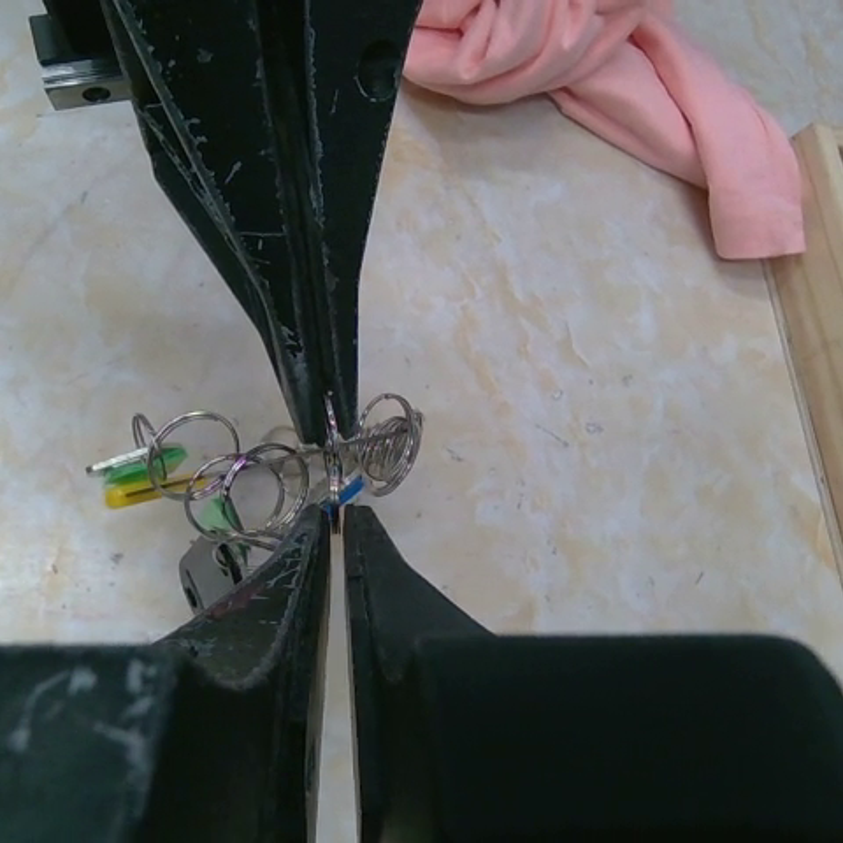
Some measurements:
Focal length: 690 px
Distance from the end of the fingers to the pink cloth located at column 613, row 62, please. It measures 35.4 centimetres.
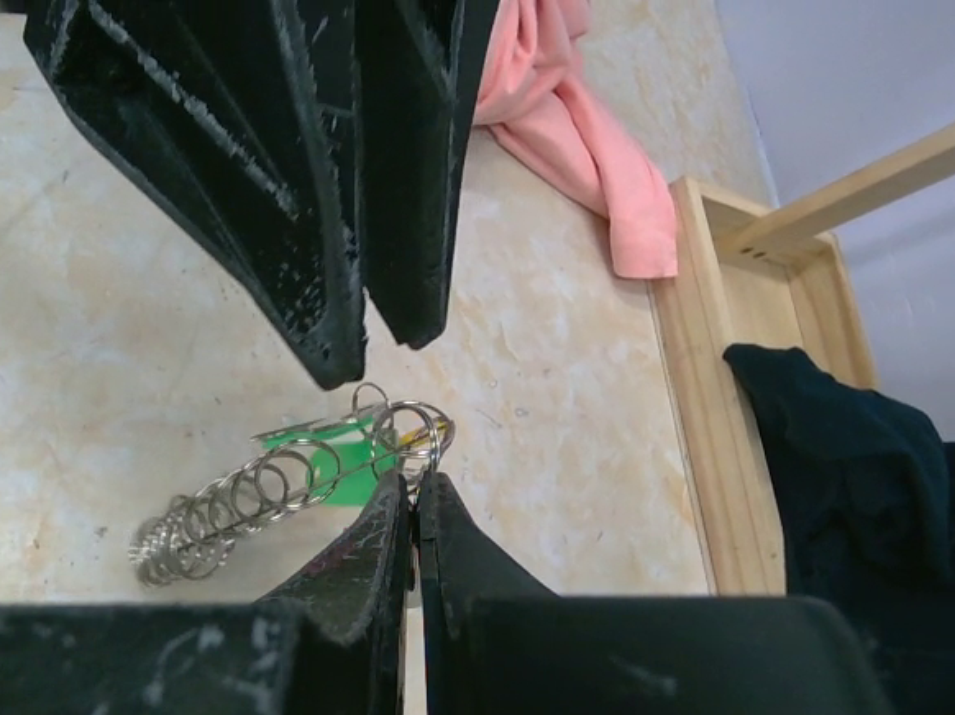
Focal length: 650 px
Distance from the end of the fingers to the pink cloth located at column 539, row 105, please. It measures 35.7 centimetres.
